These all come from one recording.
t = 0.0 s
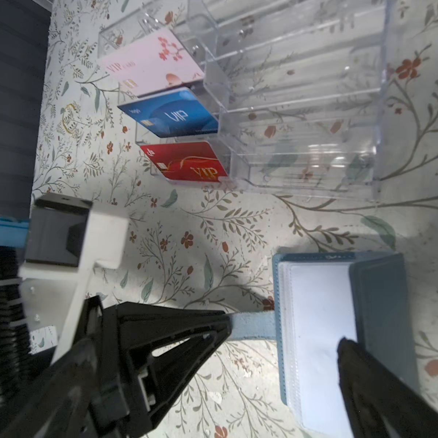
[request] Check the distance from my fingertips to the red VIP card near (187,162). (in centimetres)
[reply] about 16.3 centimetres
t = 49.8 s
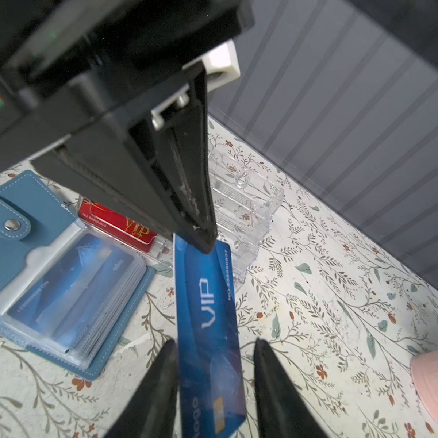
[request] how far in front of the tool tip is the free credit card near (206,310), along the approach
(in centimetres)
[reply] about 1.6 centimetres
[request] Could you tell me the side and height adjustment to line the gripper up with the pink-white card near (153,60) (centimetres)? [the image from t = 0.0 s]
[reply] 4.4 centimetres left, 10.0 centimetres up
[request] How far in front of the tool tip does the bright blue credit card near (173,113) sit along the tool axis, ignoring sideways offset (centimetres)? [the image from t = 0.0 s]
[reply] about 15.4 centimetres
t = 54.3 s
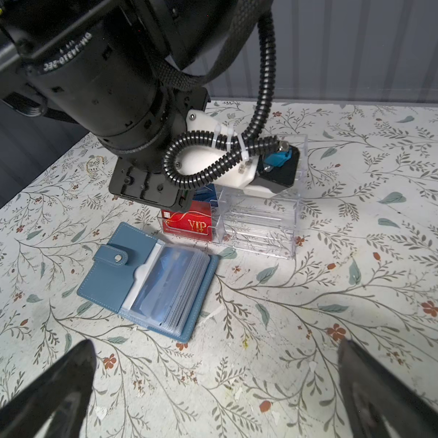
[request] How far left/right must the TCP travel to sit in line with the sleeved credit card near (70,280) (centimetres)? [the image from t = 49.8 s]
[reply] 12.2 centimetres left
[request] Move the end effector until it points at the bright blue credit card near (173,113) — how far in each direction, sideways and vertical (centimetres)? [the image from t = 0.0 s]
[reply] 3.4 centimetres left, 6.5 centimetres up
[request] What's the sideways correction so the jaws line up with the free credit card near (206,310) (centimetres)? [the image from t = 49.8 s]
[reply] 0.4 centimetres left
